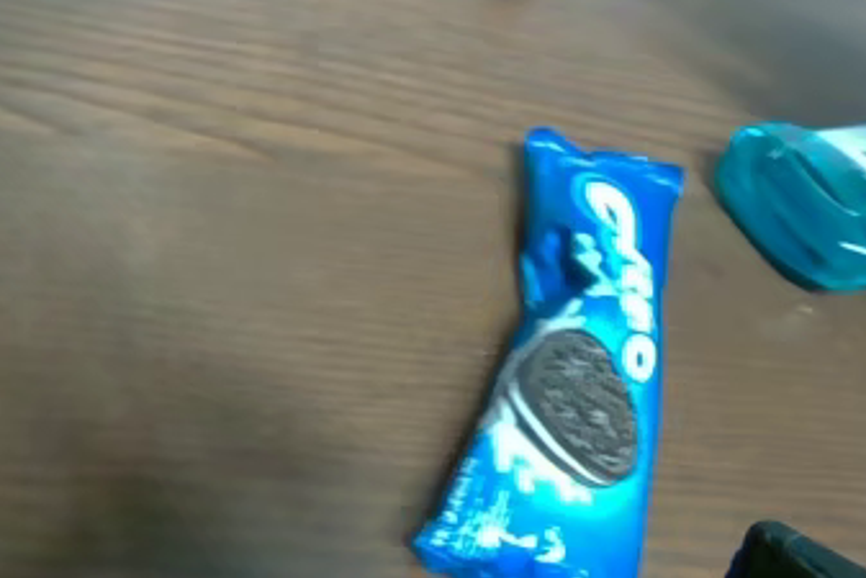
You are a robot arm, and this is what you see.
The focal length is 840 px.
If the blue Oreo pack were moved to the other side of the bottle at column 859, row 201, which way would it travel in the picture, right or left?
[A] left
[B] right
B
With y measured upward from the image's bottom edge, is the y of the bottle at column 859, row 201 greater than the y of the blue Oreo pack?
[A] no
[B] yes
B
Would the blue Oreo pack have a bigger row number than the bottle at column 859, row 201 in an image array where row 0 is the top?
[A] no
[B] yes
B
Sweeping across the picture rightward, which of the blue Oreo pack or the bottle at column 859, row 201 gets touched first?
[A] the blue Oreo pack
[B] the bottle
A
In a camera coordinate system whose z axis points into the scene, would the bottle at column 859, row 201 sit at a higher z than the blue Oreo pack?
[A] no
[B] yes
B
